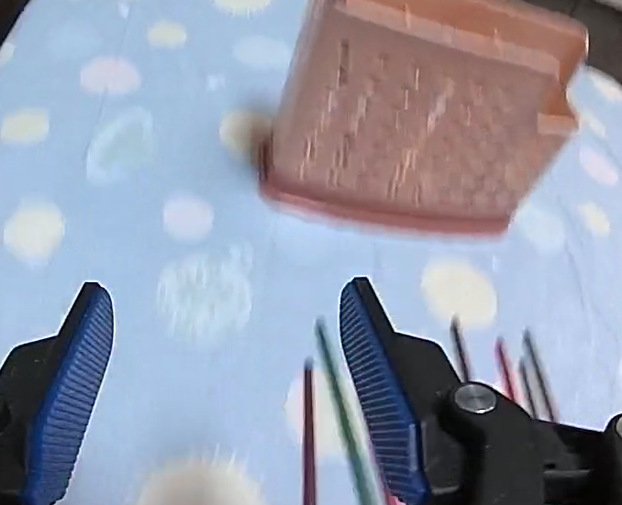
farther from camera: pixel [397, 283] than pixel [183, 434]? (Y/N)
Y
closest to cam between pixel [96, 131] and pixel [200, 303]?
pixel [200, 303]
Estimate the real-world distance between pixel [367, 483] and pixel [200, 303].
12.9 centimeters
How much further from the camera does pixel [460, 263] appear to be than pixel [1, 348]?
12.8 centimeters
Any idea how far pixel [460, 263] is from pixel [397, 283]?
5.4 centimeters
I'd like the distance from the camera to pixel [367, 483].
26.4 centimeters
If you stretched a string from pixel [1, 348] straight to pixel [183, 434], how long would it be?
9.7 centimeters
